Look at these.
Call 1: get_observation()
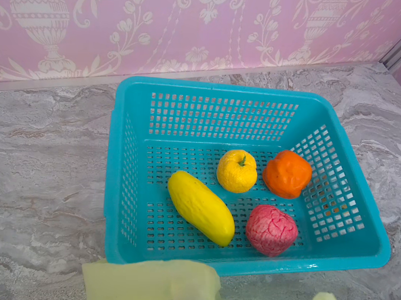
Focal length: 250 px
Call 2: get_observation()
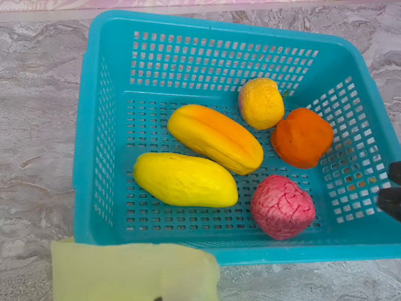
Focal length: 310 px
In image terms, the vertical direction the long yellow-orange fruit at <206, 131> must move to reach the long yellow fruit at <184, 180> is down.
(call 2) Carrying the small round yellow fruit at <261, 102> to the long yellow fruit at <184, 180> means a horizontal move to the left in the frame.
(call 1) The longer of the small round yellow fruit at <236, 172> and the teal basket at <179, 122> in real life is the teal basket.
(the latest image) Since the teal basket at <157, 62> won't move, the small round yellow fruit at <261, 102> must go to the left in the image to meet it.
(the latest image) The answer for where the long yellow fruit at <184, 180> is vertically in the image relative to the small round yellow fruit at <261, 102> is down.
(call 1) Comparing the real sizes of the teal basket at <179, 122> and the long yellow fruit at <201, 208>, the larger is the teal basket.
